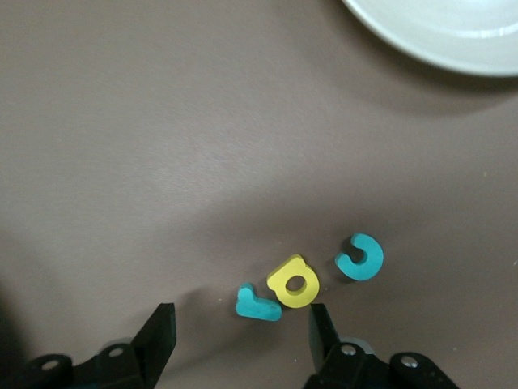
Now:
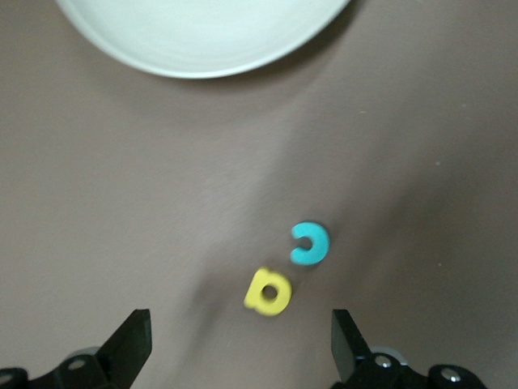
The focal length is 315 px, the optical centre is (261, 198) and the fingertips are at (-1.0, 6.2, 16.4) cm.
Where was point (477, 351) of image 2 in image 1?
out of view
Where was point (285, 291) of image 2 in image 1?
[312, 289]
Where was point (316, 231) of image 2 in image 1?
[375, 252]
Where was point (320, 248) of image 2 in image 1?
[368, 269]
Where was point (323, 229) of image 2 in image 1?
[381, 255]
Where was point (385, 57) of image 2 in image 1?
out of view
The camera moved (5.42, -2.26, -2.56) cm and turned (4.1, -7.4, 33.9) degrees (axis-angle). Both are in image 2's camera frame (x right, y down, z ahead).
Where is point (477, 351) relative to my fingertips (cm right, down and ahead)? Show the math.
Same point in image 1: out of view, so can't triangulate
Depth by eye: about 18.1 cm
Right of the camera = (x - centre x) * depth / focal length = (477 - 261) * 18.1 / 315 = 12.4 cm
Down from the camera = (y - centre y) * depth / focal length = (351 - 198) * 18.1 / 315 = 8.8 cm
Offset = (right, down, depth) - fingertips = (12.4, 8.8, 18.1) - (-1.0, 6.2, 16.4) = (13.4, 2.6, 1.7) cm
Between the fingers? no
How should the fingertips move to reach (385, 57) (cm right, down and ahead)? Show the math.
Same point in image 1: out of view, so can't triangulate
Depth by eye: about 18.8 cm
Right of the camera = (x - centre x) * depth / focal length = (385 - 261) * 18.8 / 315 = 7.4 cm
Down from the camera = (y - centre y) * depth / focal length = (57 - 198) * 18.8 / 315 = -8.4 cm
Offset = (right, down, depth) - fingertips = (7.4, -8.4, 18.8) - (-1.0, 6.2, 16.4) = (8.4, -14.6, 2.4) cm
Between the fingers? no
